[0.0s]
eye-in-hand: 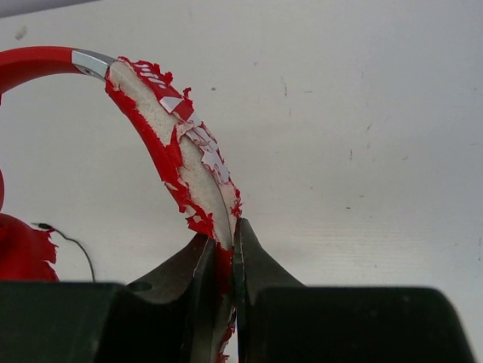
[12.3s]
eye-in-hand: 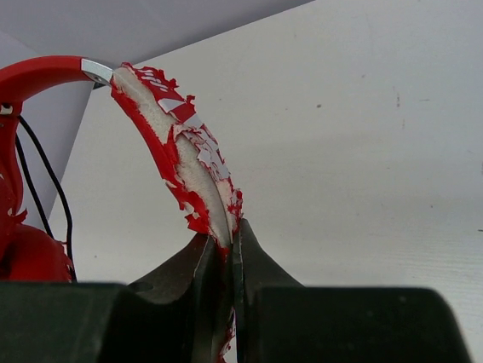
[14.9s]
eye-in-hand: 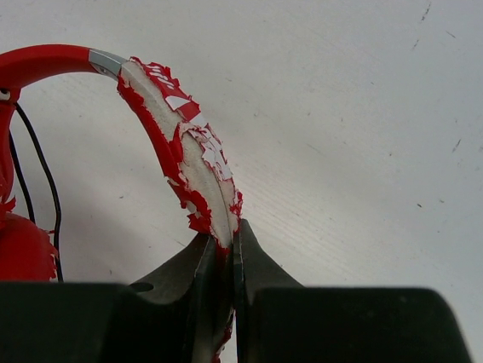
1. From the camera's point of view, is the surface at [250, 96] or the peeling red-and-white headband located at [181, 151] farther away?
the surface at [250, 96]
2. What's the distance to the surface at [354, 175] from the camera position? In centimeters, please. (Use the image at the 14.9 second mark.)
29.6 cm
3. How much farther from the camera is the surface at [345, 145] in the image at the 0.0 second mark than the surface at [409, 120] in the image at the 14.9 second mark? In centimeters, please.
12.6 cm
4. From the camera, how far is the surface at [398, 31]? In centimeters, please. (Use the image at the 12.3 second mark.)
47.6 cm
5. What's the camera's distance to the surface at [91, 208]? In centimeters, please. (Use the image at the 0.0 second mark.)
51.4 cm
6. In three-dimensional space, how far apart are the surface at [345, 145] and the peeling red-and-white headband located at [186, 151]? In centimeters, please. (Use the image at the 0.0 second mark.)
35.7 cm
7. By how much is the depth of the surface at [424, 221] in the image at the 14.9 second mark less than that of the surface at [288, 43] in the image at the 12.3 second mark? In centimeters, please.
29.5 cm
